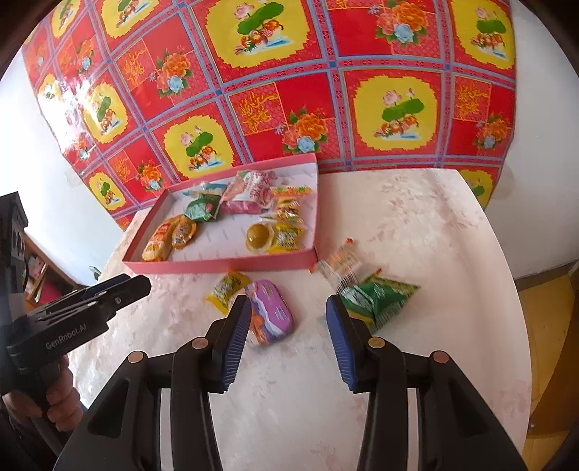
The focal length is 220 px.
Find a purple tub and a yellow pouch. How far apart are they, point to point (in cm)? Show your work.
Purple tub: pixel (271, 312), depth ≈ 18.0 cm
Yellow pouch: pixel (228, 290), depth ≈ 20.4 cm
Offset in the image plane ≈ 4.6 cm
Depth offset = 20.4 − 18.0 = 2.4 cm
Distance = √(offset in the image plane² + depth offset²) = √(4.6² + 2.4²) = 5.2 cm
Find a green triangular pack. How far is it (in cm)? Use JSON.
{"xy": [380, 295], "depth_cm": 14.4}
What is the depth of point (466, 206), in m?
0.21
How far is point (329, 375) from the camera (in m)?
0.15
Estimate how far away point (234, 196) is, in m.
0.28
